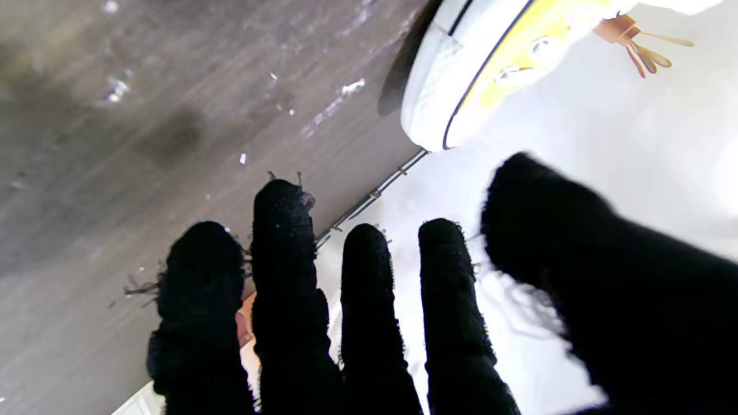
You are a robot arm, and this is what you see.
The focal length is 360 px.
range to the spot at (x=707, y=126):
0.475 meters
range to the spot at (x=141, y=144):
0.103 meters
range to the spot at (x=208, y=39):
0.091 meters
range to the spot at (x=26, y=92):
0.066 meters
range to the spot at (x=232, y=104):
0.121 meters
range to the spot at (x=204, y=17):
0.085 meters
